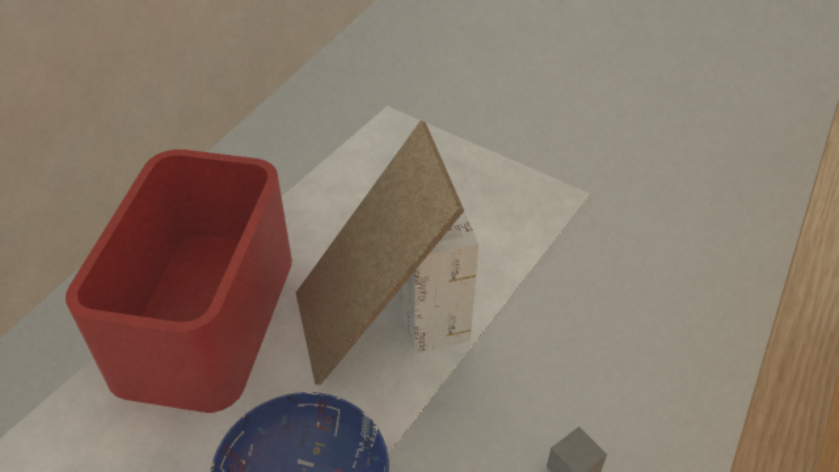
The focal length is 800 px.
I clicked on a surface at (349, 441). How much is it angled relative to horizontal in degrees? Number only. 44
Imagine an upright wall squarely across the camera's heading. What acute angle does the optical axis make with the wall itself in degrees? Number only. 43
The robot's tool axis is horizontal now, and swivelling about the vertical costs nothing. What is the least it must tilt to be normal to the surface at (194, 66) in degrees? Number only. 0
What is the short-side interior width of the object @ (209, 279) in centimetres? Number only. 9.6
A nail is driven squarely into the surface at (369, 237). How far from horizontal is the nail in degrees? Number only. 34
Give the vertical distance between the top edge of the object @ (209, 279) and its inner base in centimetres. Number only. 9.5
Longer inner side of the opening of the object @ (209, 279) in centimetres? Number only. 16.3
